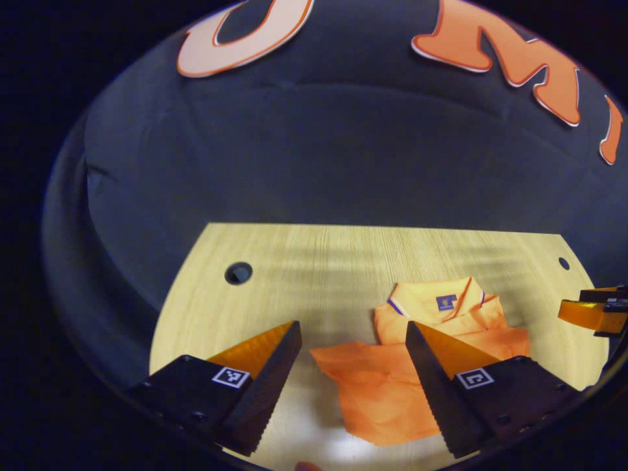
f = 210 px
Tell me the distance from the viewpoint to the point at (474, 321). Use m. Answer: About 0.214 m.
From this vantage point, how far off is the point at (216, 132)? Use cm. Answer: I'd estimate 30.2 cm.
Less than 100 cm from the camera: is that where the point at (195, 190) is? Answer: yes
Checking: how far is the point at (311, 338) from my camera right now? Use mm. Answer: 232 mm or so.
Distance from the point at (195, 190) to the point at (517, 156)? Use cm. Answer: I'd say 65.3 cm.
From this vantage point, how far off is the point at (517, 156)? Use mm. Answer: Maybe 215 mm.
